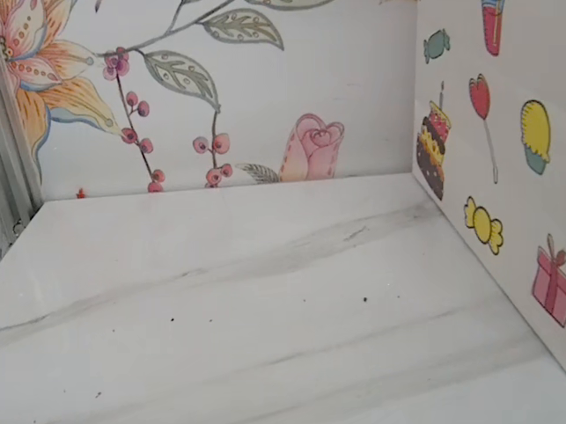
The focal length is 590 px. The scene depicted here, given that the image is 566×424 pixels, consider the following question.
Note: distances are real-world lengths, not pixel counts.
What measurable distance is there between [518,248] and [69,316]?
25.9cm

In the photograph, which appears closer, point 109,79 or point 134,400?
point 134,400

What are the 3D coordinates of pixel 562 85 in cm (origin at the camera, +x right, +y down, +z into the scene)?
(11.0, -4.8, 28.5)

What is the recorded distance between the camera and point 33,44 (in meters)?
0.497

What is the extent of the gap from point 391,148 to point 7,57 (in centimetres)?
34.2

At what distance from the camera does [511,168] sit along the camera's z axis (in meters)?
0.334

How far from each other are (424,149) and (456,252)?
80 millimetres

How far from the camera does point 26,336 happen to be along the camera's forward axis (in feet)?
1.148

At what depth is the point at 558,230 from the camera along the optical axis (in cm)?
30.4

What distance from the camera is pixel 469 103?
1.215 ft

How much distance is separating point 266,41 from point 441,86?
15.6 centimetres

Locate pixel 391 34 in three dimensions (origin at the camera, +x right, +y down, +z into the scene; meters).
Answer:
(0.075, -0.126, 0.498)

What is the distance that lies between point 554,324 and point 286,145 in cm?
27.3

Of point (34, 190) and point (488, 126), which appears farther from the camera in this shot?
point (34, 190)

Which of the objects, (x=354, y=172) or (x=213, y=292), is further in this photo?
(x=354, y=172)

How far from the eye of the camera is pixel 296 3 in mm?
488

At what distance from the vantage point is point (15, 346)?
0.341m

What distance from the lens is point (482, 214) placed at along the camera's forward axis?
37.6cm

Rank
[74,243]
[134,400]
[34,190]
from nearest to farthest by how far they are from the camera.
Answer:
[134,400] → [74,243] → [34,190]

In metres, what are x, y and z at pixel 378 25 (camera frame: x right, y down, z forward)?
(0.066, -0.132, 0.496)

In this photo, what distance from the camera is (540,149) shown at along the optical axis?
30.8 centimetres

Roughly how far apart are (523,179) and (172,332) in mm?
197

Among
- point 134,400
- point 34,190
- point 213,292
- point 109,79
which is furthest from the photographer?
point 34,190
